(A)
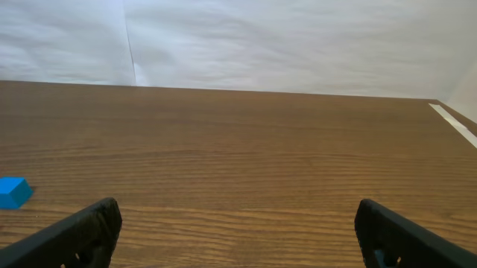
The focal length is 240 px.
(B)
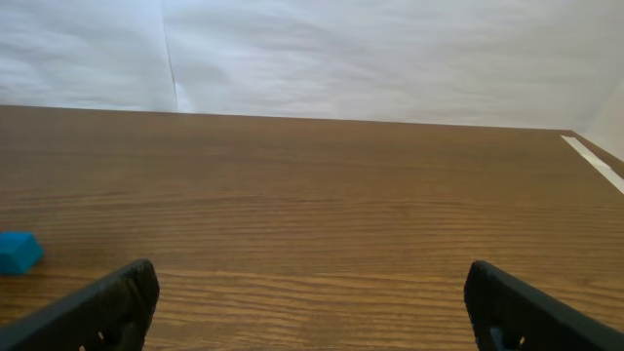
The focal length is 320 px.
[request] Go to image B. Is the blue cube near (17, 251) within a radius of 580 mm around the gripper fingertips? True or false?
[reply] True
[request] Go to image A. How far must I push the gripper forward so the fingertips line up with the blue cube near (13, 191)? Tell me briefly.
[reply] Around 144 mm forward.
